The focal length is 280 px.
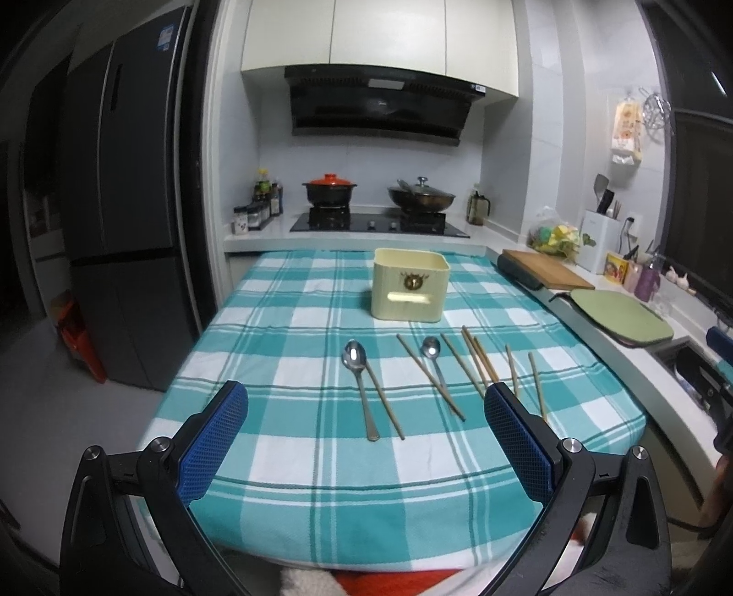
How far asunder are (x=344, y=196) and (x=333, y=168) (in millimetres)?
338

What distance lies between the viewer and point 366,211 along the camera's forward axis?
4.858 feet

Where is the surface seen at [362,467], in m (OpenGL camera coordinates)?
(-0.002, -0.192, -0.293)

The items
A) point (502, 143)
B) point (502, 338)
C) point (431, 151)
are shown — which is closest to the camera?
point (502, 338)

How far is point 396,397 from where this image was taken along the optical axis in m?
0.405

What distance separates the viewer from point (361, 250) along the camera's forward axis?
1.015 meters

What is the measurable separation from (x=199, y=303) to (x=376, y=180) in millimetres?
1075

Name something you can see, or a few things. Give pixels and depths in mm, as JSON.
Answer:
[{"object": "checked cloth", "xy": [284, 321], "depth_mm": 579}]

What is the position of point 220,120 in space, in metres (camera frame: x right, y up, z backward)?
(-0.511, 0.653, -0.757)

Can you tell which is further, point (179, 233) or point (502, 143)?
point (502, 143)

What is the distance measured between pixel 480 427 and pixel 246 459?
12.39 inches

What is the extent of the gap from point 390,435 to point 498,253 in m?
0.844

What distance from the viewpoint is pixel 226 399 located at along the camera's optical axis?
0.091 m

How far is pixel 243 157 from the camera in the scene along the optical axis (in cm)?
105.9

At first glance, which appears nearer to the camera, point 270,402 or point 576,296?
point 270,402

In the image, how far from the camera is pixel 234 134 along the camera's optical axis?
0.913 metres

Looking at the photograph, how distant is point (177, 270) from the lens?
0.914 metres

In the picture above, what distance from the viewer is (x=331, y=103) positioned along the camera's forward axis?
3.536ft
